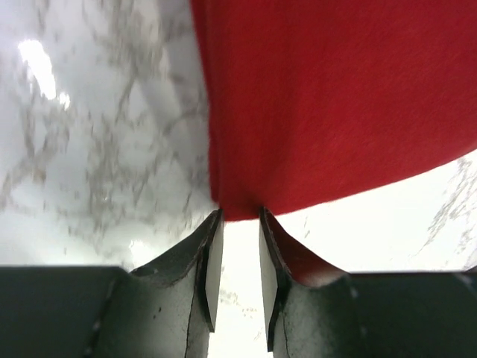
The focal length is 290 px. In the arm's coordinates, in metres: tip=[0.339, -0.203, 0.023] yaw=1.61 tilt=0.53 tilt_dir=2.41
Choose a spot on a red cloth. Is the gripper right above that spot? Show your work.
Red cloth: at (340, 98)
Going straight down, the gripper lands at: (233, 208)
Offset right in the image: about 0.048 m
Offset up in the image: about 0.056 m
Image right, in the arm's axes = (cos(yaw), sin(yaw)) = (cos(1.61), sin(1.61)) = (-0.039, 0.999)
Image up, in the arm's axes = (-sin(yaw), cos(yaw)) = (-0.999, -0.039)
Move = offset right * image right + offset up * image up = 0.048 * (-0.039, 0.999) + 0.056 * (-0.999, -0.039) = (-0.058, 0.046) m
Goal = tip + move = (0.339, -0.203) + (-0.058, 0.046) = (0.281, -0.157) m
Distance to move = sqrt((-0.058)^2 + 0.046^2) = 0.074 m
Lined up (within 0.02 m)? 0.074 >= 0.02, so no
